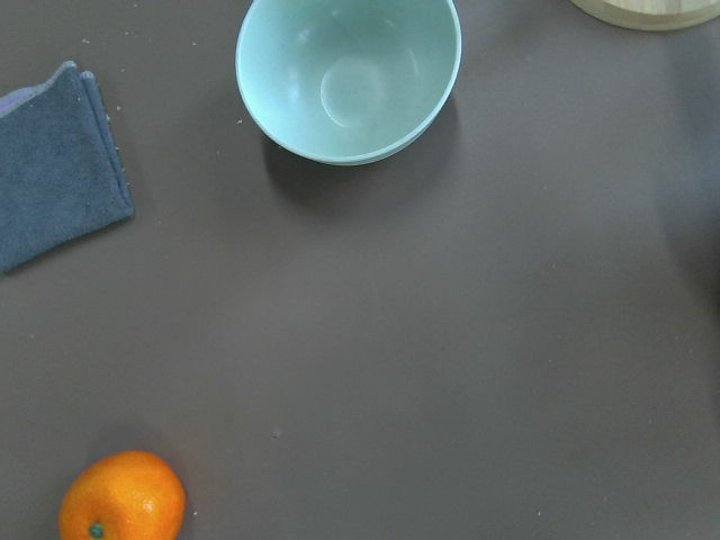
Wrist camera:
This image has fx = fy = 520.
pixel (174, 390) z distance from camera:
14.3 inches
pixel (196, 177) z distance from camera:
14.7 inches
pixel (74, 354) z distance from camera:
14.8 inches
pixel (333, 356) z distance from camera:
13.7 inches
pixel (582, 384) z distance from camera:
12.6 inches
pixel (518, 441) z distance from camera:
12.7 inches
